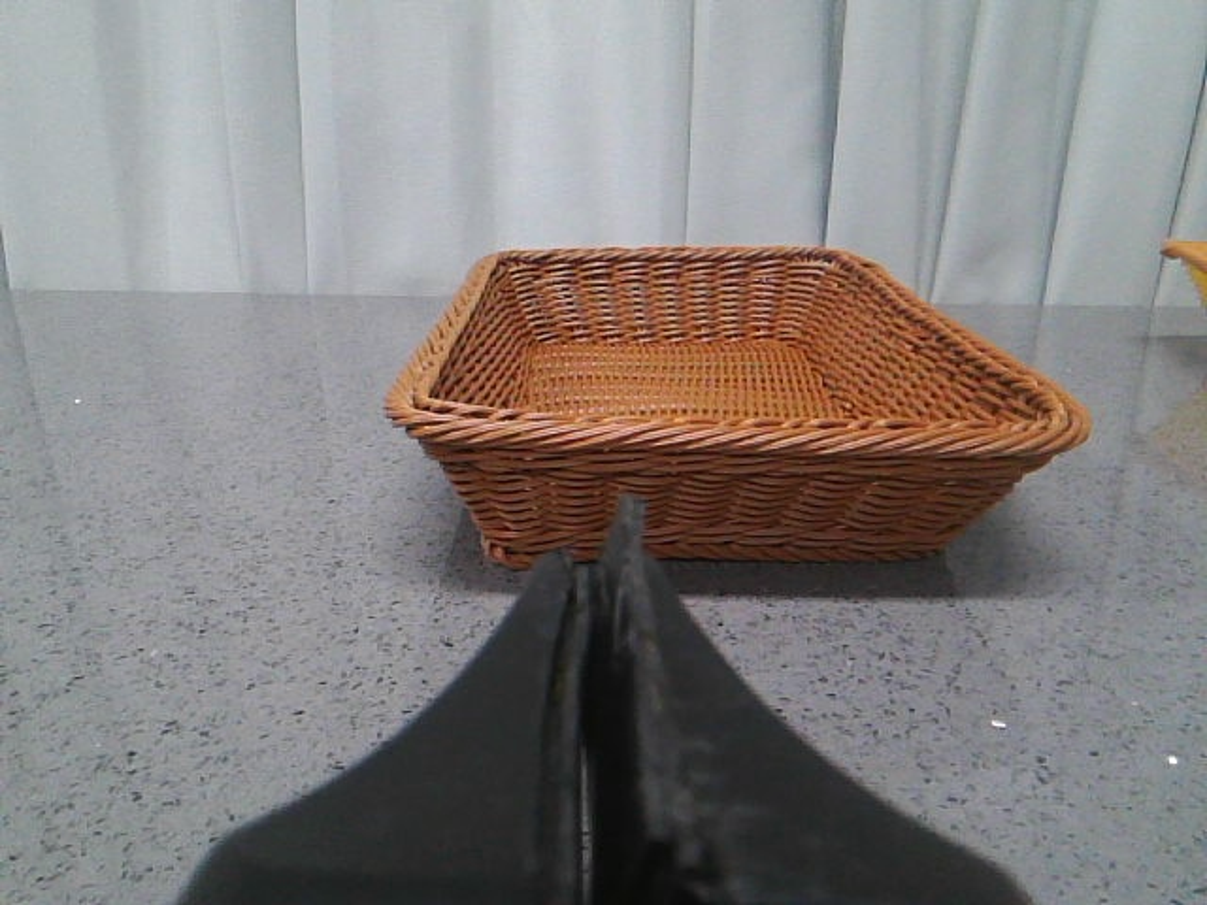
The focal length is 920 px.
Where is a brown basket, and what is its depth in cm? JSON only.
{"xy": [736, 427], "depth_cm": 29.5}
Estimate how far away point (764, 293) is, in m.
0.603
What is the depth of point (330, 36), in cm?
71.1
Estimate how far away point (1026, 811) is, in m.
0.231
